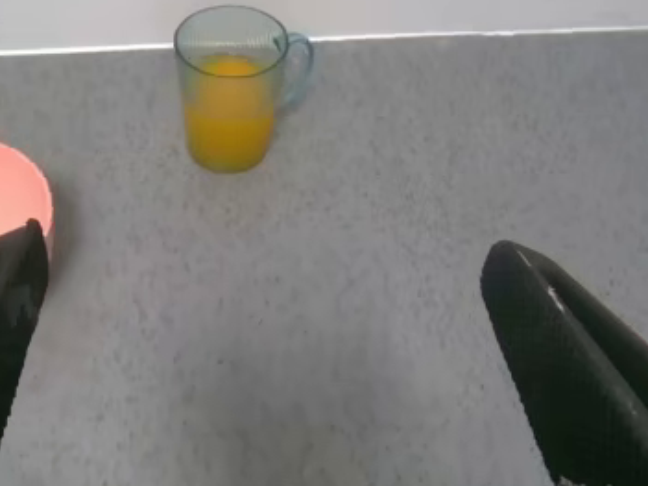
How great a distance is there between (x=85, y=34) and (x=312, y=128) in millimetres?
243

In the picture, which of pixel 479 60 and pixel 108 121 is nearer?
pixel 108 121

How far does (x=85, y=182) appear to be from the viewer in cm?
48.3

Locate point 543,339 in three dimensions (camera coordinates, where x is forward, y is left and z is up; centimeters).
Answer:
(10.8, -3.6, -1.6)

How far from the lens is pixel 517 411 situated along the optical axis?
0.426 m

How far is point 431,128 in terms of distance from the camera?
576 mm

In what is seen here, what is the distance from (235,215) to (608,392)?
41.3 centimetres

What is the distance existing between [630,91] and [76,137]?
0.526 metres

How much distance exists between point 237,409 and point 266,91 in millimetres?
230

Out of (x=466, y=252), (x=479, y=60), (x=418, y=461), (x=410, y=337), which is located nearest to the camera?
(x=418, y=461)

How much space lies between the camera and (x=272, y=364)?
415 millimetres

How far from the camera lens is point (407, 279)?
47.5cm

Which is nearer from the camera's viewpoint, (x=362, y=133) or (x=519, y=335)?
(x=519, y=335)

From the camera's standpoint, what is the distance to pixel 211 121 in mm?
457

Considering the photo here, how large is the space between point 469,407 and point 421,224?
154 mm

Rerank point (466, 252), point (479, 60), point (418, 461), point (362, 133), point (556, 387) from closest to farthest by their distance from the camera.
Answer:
point (556, 387)
point (418, 461)
point (466, 252)
point (362, 133)
point (479, 60)

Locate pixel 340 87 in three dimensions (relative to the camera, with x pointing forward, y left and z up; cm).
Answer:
(59.2, -1.3, 14.7)

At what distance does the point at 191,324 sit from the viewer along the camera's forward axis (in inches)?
16.65

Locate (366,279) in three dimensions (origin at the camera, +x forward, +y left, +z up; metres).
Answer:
(0.469, -0.030, -0.029)

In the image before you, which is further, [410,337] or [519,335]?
[410,337]

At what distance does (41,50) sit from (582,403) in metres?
0.609

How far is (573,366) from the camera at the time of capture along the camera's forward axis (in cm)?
9.9

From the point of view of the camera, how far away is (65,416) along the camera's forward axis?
0.368 m
